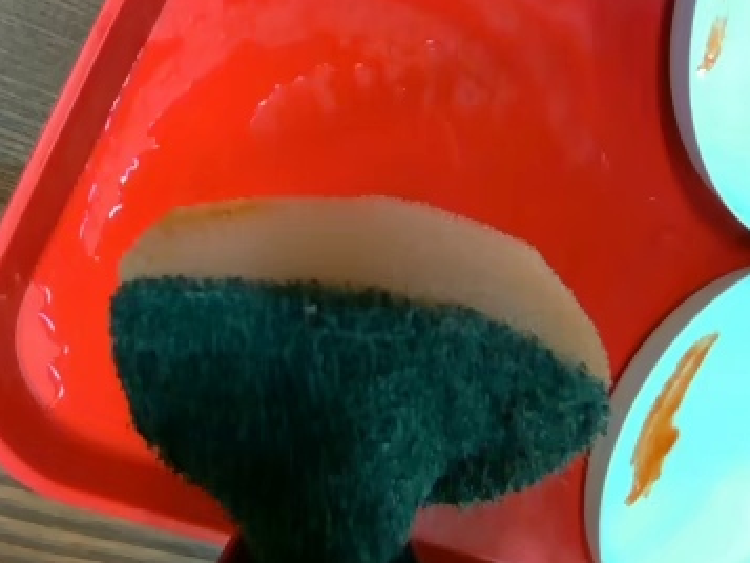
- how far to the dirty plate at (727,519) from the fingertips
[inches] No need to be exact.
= 12
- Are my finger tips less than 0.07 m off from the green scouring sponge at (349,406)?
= Yep
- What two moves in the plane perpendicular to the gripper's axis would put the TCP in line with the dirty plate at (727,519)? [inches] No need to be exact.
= right by 8; down by 7
